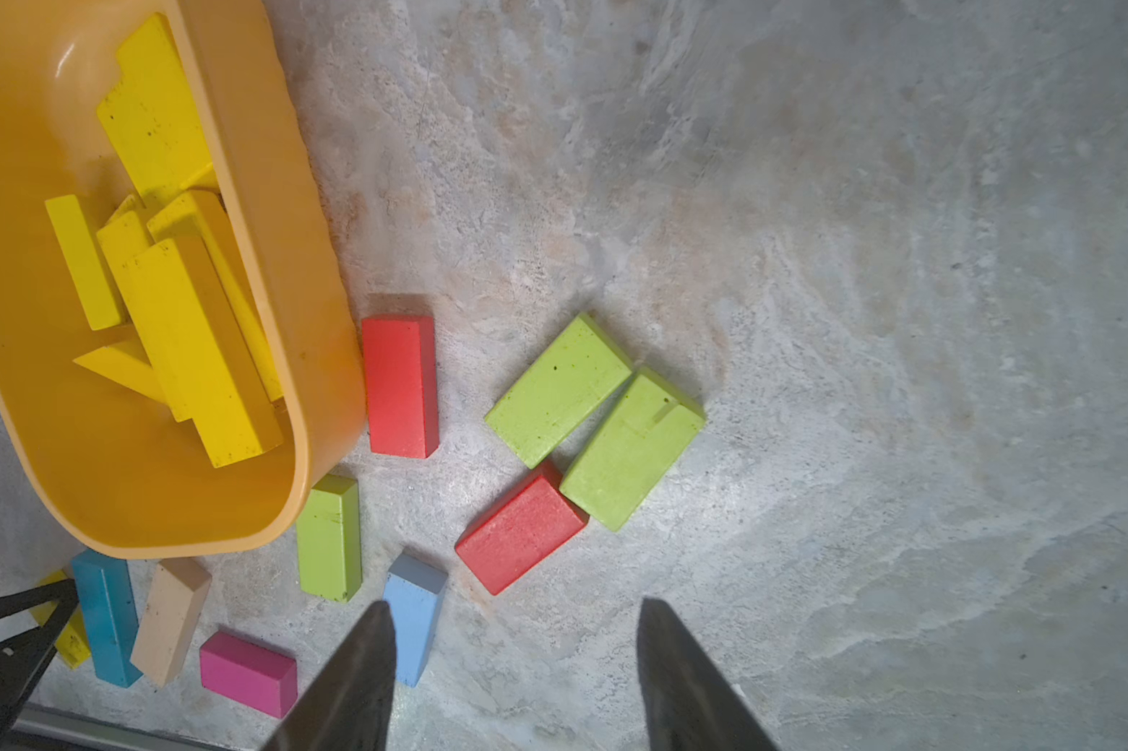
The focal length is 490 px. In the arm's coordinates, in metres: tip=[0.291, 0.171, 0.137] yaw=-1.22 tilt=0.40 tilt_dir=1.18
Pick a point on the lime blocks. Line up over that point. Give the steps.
Lime blocks: at (556, 388)
Where the gripper would land: (602, 418)
Gap right in the image ≈ -0.019 m
Gap up in the image ≈ 0.010 m
Image right, in the arm's axes = (cos(yaw), sin(yaw)) = (cos(-1.22), sin(-1.22)) = (0.344, -0.939)
Image up, in the arm's axes = (-sin(yaw), cos(yaw)) = (0.939, 0.344)
Move = gap right × image right + gap up × image up = -0.019 × (0.344, -0.939) + 0.010 × (0.939, 0.344) = (0.003, 0.021) m
Goal = tip + move = (0.291, 0.171) + (0.003, 0.021) = (0.294, 0.192) m
Distance to move = √(0.003² + 0.021²) = 0.021 m
Lined up before the move (within 0.02 m)? 0.021 ≥ 0.02, so no
